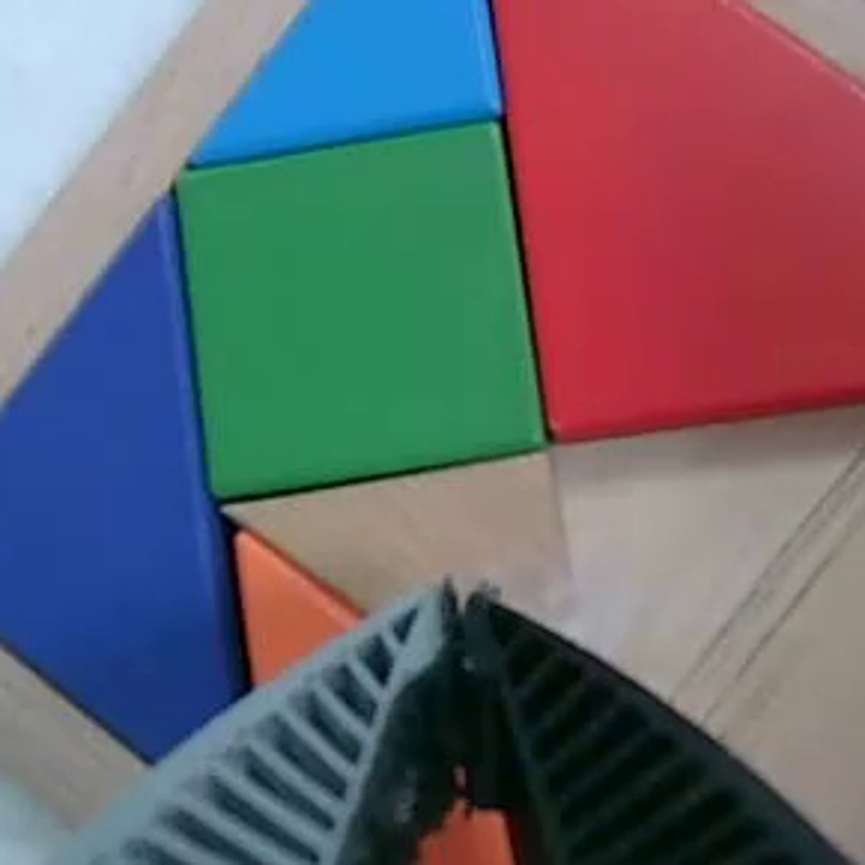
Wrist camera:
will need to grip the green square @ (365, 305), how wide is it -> 35 mm
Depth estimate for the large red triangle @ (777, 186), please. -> 140 mm
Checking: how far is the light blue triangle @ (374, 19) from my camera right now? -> 144 mm
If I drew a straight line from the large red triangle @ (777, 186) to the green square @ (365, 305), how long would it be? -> 45 mm
